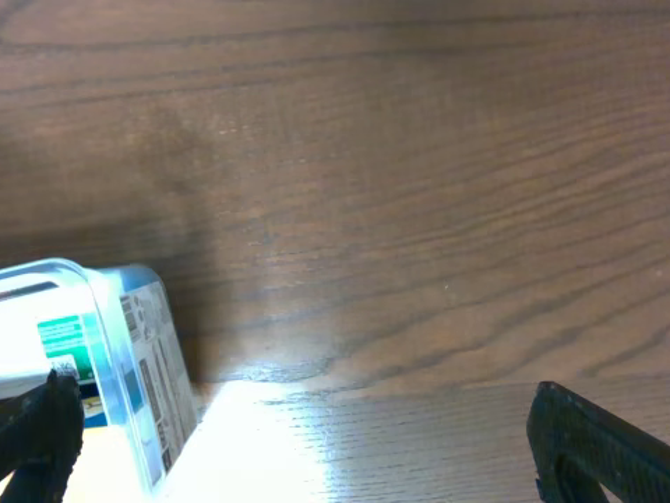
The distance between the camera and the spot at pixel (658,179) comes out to 256 mm.
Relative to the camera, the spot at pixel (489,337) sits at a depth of 264 mm.
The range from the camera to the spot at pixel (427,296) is 263 mm.
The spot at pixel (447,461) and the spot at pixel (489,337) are 78 mm apart.
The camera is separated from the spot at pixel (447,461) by 269 mm.
